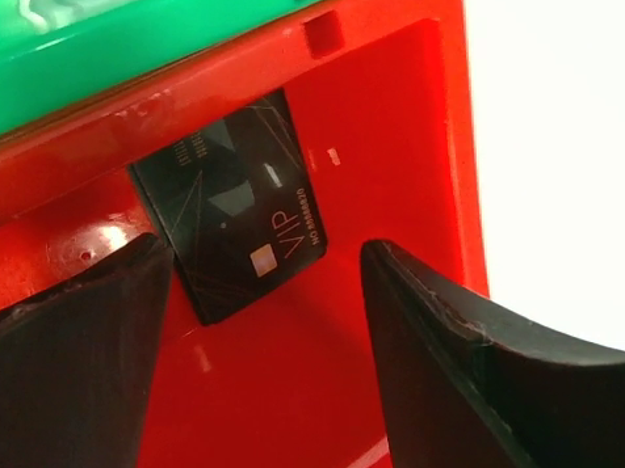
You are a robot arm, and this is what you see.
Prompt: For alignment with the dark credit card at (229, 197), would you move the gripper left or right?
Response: Left.

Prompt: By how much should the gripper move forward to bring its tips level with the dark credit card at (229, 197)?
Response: 2.5 cm.

